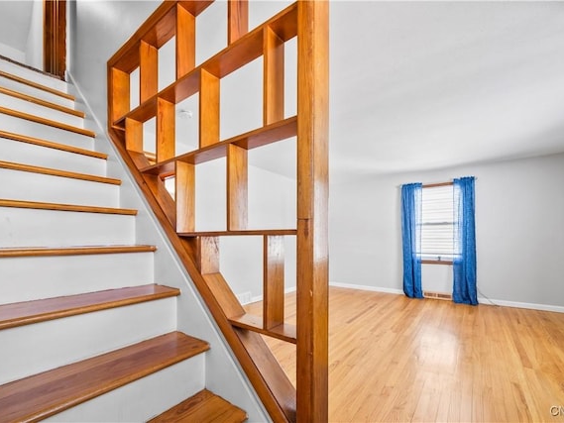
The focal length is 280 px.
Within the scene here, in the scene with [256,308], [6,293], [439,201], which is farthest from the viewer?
[439,201]

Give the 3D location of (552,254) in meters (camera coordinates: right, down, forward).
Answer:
(3.86, 0.61, 4.09)

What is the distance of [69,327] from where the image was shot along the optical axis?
0.86 meters

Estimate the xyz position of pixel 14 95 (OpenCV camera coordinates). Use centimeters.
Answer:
(-166, -72, 166)

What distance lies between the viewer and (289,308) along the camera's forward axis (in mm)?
3957

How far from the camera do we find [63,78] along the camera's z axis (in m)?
2.35

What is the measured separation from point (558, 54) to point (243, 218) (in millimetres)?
2282

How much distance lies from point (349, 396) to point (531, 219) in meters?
4.12

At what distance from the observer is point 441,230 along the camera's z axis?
489 centimetres

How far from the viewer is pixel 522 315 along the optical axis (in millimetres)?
3897

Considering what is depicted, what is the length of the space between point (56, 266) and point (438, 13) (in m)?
2.14

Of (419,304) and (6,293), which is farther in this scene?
(419,304)

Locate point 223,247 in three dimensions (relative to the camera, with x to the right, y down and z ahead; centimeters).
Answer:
(-83, 51, 389)

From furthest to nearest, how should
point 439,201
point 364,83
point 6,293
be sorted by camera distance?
point 439,201, point 364,83, point 6,293

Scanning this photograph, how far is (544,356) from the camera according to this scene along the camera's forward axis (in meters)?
2.63

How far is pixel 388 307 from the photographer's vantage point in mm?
4303

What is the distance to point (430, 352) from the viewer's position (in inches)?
105

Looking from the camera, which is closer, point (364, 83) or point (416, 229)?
point (364, 83)

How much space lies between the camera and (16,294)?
3.01 ft

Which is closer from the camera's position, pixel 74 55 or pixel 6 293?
pixel 6 293

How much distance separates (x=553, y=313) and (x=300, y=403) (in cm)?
499

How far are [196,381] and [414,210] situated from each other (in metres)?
4.89

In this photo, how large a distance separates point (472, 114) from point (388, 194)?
2878mm
